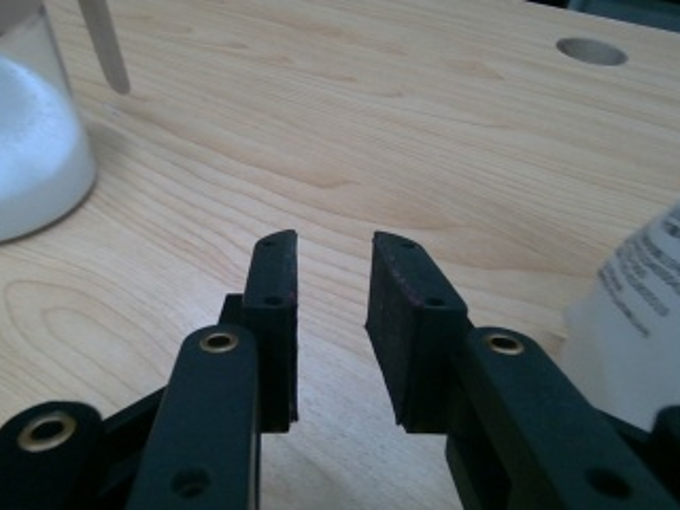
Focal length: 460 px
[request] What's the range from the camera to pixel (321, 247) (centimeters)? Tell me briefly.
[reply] About 18.8 centimetres from the camera.
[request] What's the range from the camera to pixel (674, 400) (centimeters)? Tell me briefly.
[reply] About 10.0 centimetres from the camera.
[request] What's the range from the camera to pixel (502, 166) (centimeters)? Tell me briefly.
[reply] About 24.1 centimetres from the camera.
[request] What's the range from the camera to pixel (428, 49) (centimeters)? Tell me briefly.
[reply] About 33.8 centimetres from the camera.
